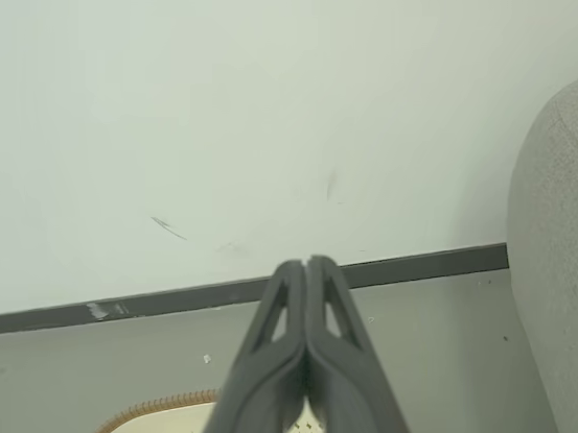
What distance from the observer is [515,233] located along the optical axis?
19.56 inches

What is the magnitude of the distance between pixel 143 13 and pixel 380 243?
0.41 meters

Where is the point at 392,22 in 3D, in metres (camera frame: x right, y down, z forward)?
(0.103, -0.194, 0.542)

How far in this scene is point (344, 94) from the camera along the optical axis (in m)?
0.59

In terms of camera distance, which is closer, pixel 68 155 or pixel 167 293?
pixel 68 155

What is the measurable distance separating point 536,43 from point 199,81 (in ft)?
1.18

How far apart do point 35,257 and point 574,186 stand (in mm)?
762

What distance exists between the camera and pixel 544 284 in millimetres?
404

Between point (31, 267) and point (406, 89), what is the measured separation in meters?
0.64

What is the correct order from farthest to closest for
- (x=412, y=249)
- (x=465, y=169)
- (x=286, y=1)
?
1. (x=412, y=249)
2. (x=465, y=169)
3. (x=286, y=1)

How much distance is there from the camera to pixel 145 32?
58.1 centimetres

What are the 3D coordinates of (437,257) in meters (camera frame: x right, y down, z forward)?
(0.202, 0.057, 0.715)

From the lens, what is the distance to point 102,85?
0.62 metres

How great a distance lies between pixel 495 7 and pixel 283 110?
241 mm

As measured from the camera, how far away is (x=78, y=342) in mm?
853

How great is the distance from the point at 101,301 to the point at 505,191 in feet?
2.10

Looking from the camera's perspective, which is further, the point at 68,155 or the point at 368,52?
the point at 68,155

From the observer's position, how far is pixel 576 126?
1.265ft

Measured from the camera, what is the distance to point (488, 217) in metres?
0.67

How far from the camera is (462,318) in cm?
67.2

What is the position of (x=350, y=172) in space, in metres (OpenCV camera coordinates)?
(0.075, -0.053, 0.655)

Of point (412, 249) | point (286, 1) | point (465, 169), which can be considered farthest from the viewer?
point (412, 249)
